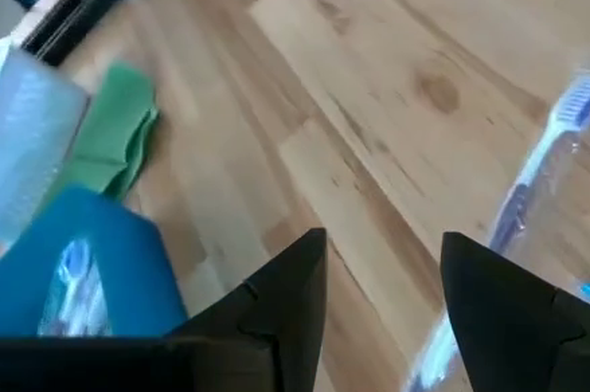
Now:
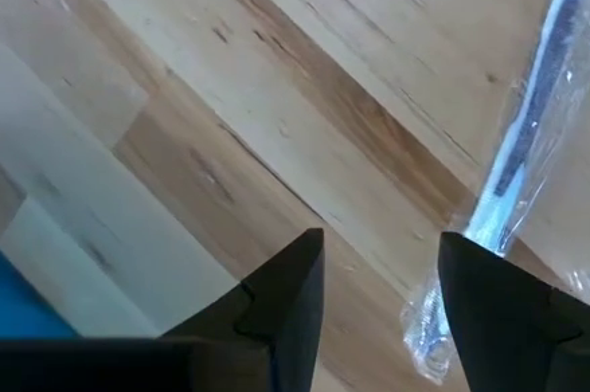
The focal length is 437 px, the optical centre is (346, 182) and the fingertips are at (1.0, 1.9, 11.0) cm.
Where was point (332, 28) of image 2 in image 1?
[395, 187]
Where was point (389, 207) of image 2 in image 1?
[407, 294]
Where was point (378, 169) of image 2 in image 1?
[405, 269]
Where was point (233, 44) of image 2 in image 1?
[341, 189]
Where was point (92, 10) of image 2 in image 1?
[275, 162]
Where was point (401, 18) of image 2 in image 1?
[433, 186]
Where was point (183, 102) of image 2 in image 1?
[306, 217]
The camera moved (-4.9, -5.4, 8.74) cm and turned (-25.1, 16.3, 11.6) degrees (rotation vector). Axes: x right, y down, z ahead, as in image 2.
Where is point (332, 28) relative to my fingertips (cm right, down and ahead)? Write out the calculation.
In image 1: (395, 187)
Lens distortion: small
Corrected for the turn = (395, 187) rotated by (25.1, -16.3, -11.6) degrees = (246, -15)
Parallax in x = 246 - 332 = -86 px
Pixels from centre = 246 - 346 = -100 px
Depth = (focal length * move right - pixels from centre * move ahead) / parallax = (437 * (-4.9) - (-100) * 8.74) / (-86) = (-2141.3 - (-874)) / (-86) = -1267.3 / (-86) = 14.7 cm
Right of the camera = (x - centre x) * depth / focal length = (332 - 346) * 14.7 / 437 = -0.5 cm
Down from the camera = (y - centre y) * depth / focal length = (28 - 182) * 14.7 / 437 = -5.2 cm
From the fingertips = (right, down, depth) - fingertips = (-0.5, -5.2, 14.7) - (1.0, 1.9, 11.0) = (-1.5, -7.1, 3.7) cm
Would the fingertips close on that exact spot? no
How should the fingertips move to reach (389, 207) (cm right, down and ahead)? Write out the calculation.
In image 1: (407, 294)
Lens distortion: small
Corrected for the turn = (407, 294) rotated by (25.1, -16.3, -11.6) degrees = (282, 98)
Parallax in y = 98 - 207 = -109 px
Pixels from centre = 98 - 182 = -84 px
Depth = (focal length * move down - pixels from centre * move ahead) / parallax = (437 * (-5.4) - (-84) * 8.74) / (-109) = (-2359.8 - (-734.16)) / (-109) = -1625.64 / (-109) = 14.9 cm
Right of the camera = (x - centre x) * depth / focal length = (389 - 346) * 14.9 / 437 = 1.5 cm
Down from the camera = (y - centre y) * depth / focal length = (207 - 182) * 14.9 / 437 = 0.9 cm
From the fingertips = (right, down, depth) - fingertips = (1.5, 0.9, 14.9) - (1.0, 1.9, 11.0) = (0.5, -1.0, 3.9) cm
Would the fingertips close on that exact spot? no
